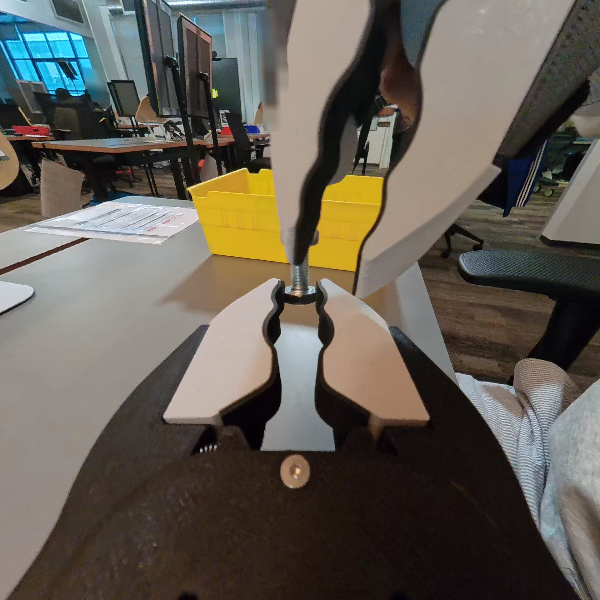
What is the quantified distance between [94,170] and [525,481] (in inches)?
109.23

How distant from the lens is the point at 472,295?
5.430 ft

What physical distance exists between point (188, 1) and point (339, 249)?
7.60 m

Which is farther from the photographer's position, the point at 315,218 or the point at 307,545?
the point at 315,218

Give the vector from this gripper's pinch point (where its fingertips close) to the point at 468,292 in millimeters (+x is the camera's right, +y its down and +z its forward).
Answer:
(1133, -44, 1542)

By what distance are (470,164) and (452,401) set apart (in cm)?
6.2

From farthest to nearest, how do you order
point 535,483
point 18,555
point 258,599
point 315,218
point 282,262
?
1. point 282,262
2. point 535,483
3. point 18,555
4. point 315,218
5. point 258,599

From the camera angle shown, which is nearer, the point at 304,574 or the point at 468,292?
the point at 304,574

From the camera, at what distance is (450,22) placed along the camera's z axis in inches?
2.38

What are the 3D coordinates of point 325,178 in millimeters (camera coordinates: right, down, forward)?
(10, -46, 96)

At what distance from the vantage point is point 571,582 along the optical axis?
151mm

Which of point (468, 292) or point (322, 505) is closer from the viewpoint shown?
point (322, 505)

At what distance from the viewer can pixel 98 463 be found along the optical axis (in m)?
0.06

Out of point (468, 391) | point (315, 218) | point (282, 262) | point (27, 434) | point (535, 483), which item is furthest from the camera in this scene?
point (282, 262)

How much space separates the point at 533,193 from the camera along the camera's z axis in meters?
4.05

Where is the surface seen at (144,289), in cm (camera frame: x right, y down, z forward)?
(-20.5, -1.4, 33.2)

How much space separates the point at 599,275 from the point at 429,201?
403 millimetres

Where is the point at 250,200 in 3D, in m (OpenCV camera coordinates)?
(-0.067, -0.134, 0.340)

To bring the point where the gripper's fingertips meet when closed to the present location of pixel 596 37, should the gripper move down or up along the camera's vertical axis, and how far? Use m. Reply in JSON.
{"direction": "up", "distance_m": 0.044}

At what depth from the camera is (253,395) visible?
0.07 meters

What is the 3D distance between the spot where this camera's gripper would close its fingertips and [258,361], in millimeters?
72

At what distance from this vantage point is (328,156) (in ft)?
0.29

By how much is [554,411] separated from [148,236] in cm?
62.4

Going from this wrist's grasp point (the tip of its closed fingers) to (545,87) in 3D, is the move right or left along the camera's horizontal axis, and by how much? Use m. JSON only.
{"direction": "right", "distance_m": 0.056}

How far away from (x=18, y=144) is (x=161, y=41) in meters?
4.05

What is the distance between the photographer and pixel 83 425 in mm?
183

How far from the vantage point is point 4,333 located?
0.843 feet
